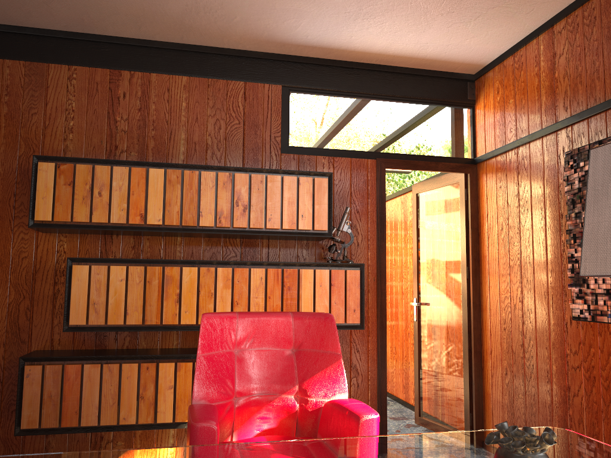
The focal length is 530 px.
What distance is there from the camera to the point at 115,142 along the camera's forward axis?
10.5 feet

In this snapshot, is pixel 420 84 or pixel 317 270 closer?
pixel 317 270

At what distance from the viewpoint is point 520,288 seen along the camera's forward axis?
3189 mm

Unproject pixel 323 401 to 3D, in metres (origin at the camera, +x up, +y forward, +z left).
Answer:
(-0.68, 2.08, -0.07)

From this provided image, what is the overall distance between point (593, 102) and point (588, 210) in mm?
1848

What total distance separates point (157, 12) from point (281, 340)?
197cm

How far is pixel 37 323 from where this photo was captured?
301 cm

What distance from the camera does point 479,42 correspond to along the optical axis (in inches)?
129

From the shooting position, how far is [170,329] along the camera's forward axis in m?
2.88

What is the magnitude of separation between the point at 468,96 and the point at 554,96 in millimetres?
868

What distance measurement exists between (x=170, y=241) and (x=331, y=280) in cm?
101

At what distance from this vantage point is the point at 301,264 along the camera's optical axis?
121 inches

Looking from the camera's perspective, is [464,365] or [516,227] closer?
[516,227]

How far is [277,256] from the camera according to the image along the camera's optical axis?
3.35 m

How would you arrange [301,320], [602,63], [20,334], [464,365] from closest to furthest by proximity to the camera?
[301,320], [602,63], [20,334], [464,365]

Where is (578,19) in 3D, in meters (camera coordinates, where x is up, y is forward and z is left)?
(1.10, 2.78, -1.44)

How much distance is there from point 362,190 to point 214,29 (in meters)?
1.36

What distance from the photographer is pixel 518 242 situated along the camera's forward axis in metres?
3.23

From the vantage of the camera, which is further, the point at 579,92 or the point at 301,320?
the point at 579,92

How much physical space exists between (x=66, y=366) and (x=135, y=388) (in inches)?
14.5

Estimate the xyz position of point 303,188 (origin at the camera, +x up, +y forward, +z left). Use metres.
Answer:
(0.24, 3.10, 0.01)

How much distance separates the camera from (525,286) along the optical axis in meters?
3.14

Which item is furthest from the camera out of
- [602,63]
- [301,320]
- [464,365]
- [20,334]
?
[464,365]
